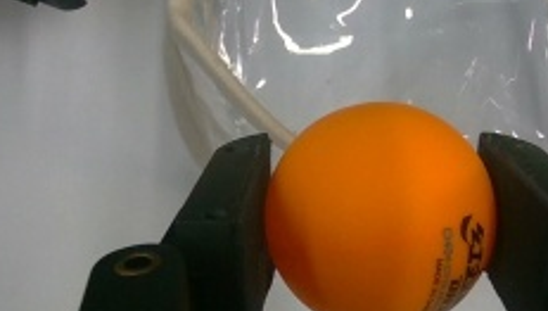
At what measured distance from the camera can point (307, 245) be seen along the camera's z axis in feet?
0.289

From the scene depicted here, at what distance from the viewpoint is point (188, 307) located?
6.7 cm

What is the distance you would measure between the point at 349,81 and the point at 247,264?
0.918 ft

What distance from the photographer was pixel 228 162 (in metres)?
0.099

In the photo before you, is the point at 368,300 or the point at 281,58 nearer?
the point at 368,300

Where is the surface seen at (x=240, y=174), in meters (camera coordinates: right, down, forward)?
(-0.006, 0.003, 0.092)

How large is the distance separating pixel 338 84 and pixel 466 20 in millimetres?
99

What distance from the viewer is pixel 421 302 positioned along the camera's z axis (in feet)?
0.278

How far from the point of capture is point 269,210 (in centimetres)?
9.6

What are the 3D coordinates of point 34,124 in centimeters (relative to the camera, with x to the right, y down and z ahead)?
(-15.7, -2.0, 36.6)

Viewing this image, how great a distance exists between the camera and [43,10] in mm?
385

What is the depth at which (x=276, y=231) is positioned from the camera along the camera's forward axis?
0.094 meters

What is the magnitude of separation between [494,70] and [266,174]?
0.282m

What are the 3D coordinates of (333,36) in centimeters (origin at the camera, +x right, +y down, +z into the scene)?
(4.1, -8.1, 35.5)

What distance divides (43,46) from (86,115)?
0.059 metres

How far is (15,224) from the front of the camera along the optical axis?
1.155ft

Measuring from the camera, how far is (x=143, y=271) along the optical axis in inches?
2.88

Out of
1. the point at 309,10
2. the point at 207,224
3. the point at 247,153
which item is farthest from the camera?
the point at 309,10

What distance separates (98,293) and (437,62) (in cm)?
31.4

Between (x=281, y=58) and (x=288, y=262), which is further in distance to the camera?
(x=281, y=58)

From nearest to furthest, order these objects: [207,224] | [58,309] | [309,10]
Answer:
[207,224] → [58,309] → [309,10]

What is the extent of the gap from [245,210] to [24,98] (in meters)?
0.334
